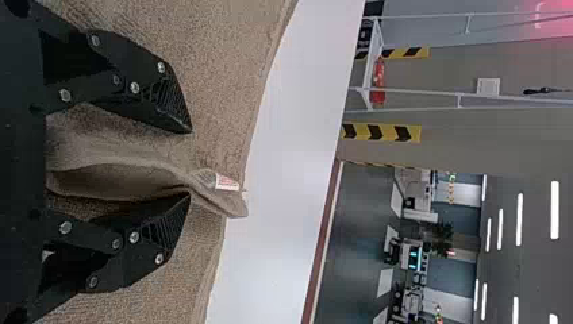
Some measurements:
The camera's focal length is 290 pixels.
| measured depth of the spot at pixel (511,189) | 7.80 metres |
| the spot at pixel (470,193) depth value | 11.30 metres |
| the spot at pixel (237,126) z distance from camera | 0.25 metres |
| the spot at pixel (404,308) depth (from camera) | 8.01 metres |
